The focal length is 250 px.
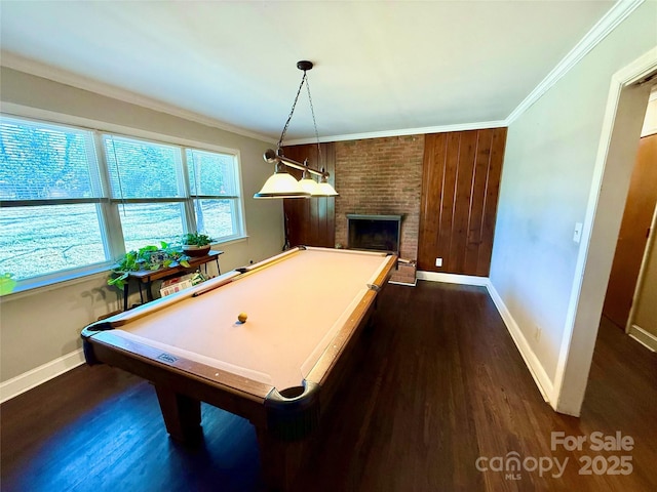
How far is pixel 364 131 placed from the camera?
4102mm

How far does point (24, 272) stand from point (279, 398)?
2514 mm

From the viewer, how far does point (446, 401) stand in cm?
178

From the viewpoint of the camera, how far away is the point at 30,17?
140cm

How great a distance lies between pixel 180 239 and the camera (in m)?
3.17

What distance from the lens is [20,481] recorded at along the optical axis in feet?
4.25

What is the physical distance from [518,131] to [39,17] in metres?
4.19

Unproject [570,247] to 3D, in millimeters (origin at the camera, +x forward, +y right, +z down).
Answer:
(1660, 1604, 10)

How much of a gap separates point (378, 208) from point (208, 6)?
135 inches

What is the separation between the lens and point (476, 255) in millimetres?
3941

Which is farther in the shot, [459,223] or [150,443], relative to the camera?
[459,223]

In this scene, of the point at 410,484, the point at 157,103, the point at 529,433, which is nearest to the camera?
the point at 410,484

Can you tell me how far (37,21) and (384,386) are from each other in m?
3.20

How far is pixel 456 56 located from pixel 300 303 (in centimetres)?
210

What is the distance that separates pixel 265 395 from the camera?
0.86 meters

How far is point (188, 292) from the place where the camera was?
70.2 inches

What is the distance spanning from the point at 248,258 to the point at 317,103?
8.92 ft

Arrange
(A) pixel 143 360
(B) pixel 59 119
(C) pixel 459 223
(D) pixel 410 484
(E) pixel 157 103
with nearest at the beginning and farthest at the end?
(A) pixel 143 360, (D) pixel 410 484, (B) pixel 59 119, (E) pixel 157 103, (C) pixel 459 223

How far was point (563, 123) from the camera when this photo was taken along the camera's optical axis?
1894 mm

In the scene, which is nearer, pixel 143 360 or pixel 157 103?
pixel 143 360

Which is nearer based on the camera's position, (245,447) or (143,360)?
(143,360)

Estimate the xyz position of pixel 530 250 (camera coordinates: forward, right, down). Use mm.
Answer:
(2373, 1914, 44)

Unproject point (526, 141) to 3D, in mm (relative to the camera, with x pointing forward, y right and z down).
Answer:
(2688, 2123, -1119)
